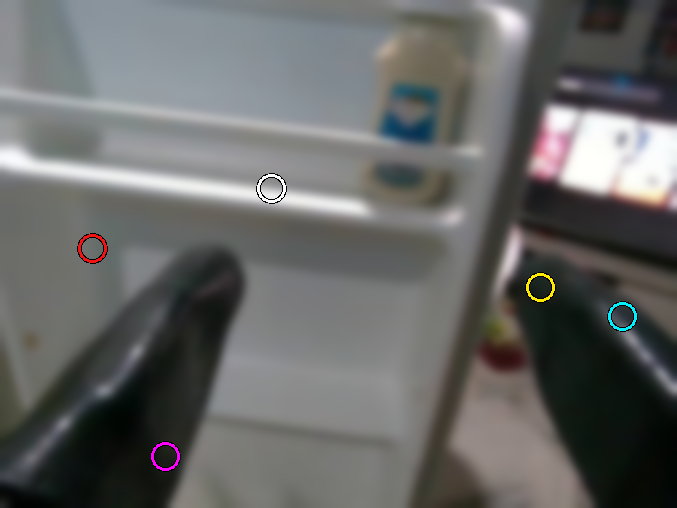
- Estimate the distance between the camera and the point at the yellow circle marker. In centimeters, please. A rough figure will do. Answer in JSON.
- {"answer_cm": 9}
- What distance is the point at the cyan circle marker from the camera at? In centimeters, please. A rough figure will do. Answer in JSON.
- {"answer_cm": 7}
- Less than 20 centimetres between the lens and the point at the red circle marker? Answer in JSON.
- {"answer": false}
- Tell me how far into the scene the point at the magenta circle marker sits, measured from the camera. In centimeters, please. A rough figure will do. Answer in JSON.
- {"answer_cm": 7}
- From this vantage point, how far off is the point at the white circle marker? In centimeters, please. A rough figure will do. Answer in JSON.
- {"answer_cm": 29}
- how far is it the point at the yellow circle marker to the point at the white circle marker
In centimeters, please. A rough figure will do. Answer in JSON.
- {"answer_cm": 22}
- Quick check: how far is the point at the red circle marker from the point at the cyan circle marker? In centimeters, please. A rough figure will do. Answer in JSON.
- {"answer_cm": 40}
